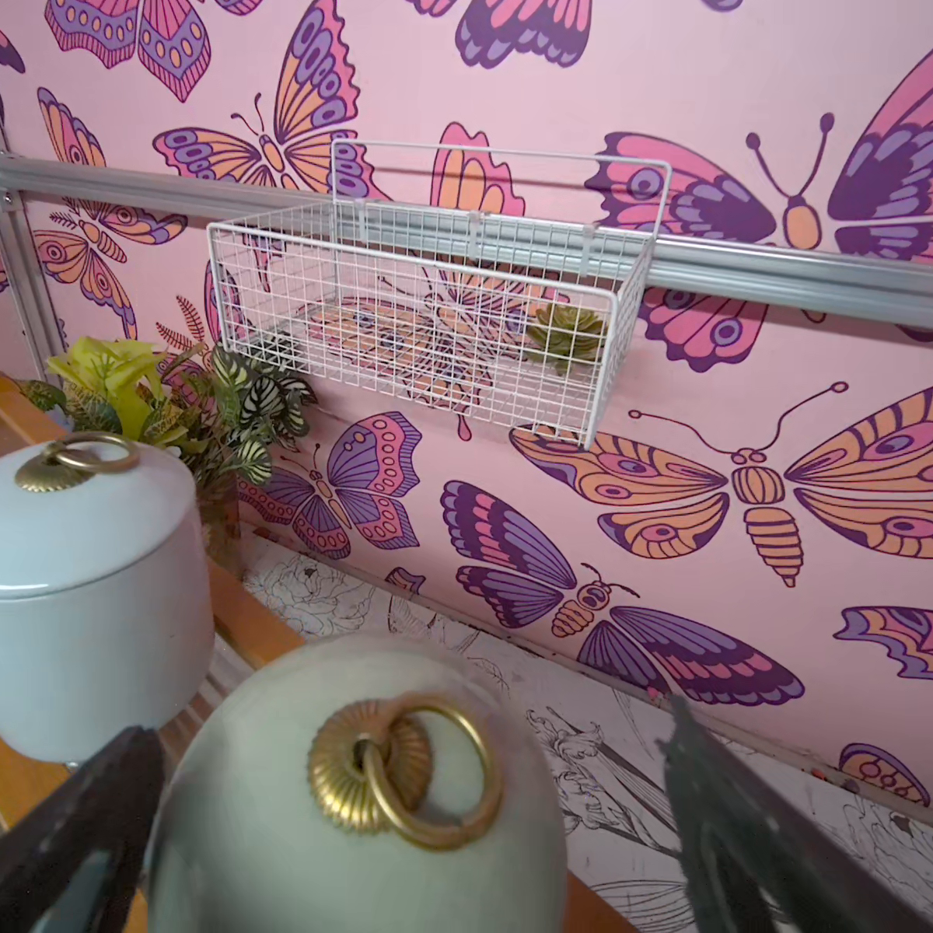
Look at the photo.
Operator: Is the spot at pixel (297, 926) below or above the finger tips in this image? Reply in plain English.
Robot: The spot at pixel (297, 926) appears below the finger tips in the image.
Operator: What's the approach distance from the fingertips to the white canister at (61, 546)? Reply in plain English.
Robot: The gripper's remaining advance to be level with the white canister at (61, 546) is 5.5 centimeters.
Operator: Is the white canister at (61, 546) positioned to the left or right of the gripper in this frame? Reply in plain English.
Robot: Compared with the jaws, the white canister at (61, 546) is off to the left.
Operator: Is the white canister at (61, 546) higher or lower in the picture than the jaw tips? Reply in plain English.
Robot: In the picture, the white canister at (61, 546) appears higher than the jaw tips.
